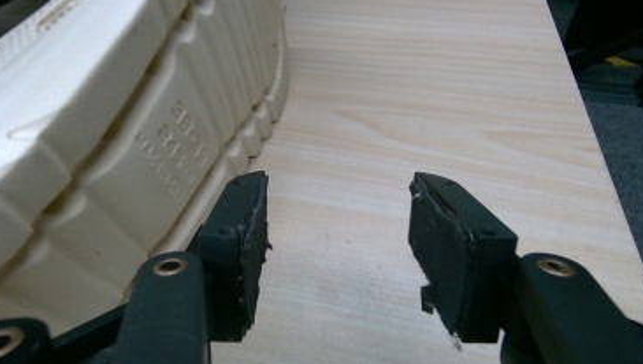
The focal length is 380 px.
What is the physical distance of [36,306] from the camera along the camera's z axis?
101 millimetres

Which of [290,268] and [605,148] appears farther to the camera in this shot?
[605,148]

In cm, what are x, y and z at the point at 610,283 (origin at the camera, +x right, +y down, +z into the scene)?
(11.7, 4.1, 15.9)

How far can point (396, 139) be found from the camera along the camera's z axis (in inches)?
8.42

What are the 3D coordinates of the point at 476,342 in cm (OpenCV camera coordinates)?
(3.2, 3.3, 7.9)

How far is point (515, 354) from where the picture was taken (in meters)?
0.07

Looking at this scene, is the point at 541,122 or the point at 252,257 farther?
the point at 541,122

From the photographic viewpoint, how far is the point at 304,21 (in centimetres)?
30.1

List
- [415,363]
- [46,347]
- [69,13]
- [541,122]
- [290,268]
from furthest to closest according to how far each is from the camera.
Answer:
[541,122]
[290,268]
[415,363]
[69,13]
[46,347]

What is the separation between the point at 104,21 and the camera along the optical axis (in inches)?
4.21

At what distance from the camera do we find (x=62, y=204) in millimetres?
103

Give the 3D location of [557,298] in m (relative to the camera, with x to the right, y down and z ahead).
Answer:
(0.037, 0.018, 0.062)

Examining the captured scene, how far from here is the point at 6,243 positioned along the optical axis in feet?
0.29

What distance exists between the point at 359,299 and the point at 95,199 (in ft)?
0.34

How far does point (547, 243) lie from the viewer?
0.17 m

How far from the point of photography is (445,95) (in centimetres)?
23.6

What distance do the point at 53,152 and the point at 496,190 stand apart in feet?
0.60

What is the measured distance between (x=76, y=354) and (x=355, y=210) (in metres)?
0.14

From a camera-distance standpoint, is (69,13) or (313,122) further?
(313,122)

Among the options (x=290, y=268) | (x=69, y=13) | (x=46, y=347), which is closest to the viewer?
(x=46, y=347)

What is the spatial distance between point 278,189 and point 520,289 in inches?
5.48

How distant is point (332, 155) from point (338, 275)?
0.07m

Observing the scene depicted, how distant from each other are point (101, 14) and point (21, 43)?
32 mm
